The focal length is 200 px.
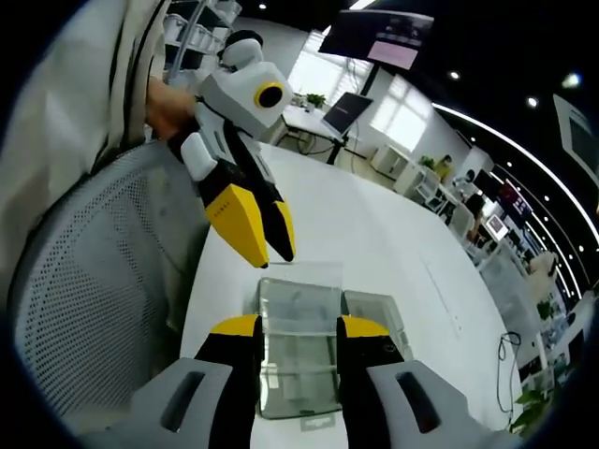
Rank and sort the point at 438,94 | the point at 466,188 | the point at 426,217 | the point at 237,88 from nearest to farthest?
the point at 237,88 → the point at 426,217 → the point at 466,188 → the point at 438,94

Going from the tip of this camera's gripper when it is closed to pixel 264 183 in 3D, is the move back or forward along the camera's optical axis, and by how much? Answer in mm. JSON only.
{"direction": "forward", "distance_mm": 37}

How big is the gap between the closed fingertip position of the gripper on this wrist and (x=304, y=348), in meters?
0.132

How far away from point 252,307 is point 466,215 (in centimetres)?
218.2

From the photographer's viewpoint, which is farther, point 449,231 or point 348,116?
point 449,231

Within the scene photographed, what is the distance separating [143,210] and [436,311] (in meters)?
0.603

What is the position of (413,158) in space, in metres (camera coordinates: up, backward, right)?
(2.003, -4.741, 3.226)

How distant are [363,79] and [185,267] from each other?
5181mm

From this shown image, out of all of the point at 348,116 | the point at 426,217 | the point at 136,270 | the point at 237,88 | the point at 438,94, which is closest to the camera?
the point at 237,88

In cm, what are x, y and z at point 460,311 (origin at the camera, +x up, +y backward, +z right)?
(-24.5, -40.0, 46.9)

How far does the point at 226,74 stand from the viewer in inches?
4.62

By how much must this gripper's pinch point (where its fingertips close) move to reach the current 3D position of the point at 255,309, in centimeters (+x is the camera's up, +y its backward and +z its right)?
(-4.4, -11.3, -6.3)

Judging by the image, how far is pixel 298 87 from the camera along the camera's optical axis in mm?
3745

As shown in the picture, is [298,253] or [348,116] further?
[348,116]

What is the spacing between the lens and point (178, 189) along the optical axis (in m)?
0.245

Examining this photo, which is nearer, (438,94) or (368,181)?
(368,181)

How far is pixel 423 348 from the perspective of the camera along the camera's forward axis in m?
0.274

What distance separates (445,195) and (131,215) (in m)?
3.742

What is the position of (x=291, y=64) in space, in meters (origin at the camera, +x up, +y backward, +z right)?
(3.794, -3.390, -0.202)

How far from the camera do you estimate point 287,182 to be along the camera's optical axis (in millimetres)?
535

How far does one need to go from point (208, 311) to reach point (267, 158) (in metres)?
0.518

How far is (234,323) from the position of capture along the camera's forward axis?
91 millimetres

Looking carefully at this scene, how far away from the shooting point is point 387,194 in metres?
0.848

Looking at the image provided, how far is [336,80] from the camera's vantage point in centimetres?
364.2

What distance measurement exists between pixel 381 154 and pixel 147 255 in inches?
200.07

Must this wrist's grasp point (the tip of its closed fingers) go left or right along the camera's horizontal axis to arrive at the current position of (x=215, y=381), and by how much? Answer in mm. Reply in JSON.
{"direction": "left", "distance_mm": 33}

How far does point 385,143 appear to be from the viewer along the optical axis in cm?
456.4
